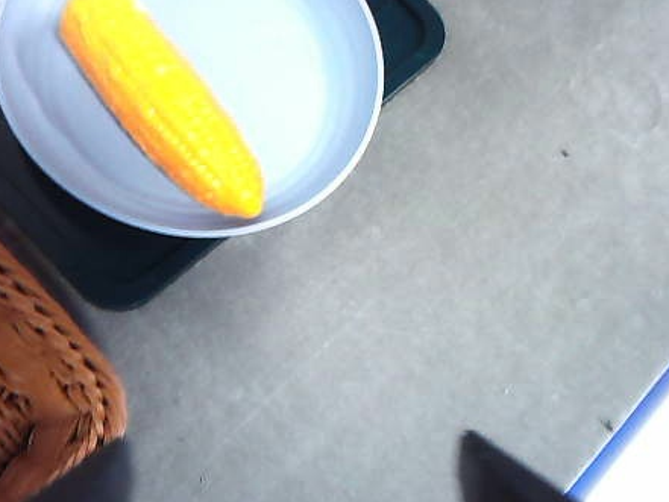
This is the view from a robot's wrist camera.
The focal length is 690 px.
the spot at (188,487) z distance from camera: 32.9 centimeters
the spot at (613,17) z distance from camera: 48.1 centimeters
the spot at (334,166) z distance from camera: 37.7 centimeters
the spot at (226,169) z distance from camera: 33.4 centimeters
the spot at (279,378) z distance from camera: 35.4 centimeters
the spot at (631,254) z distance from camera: 42.9 centimeters
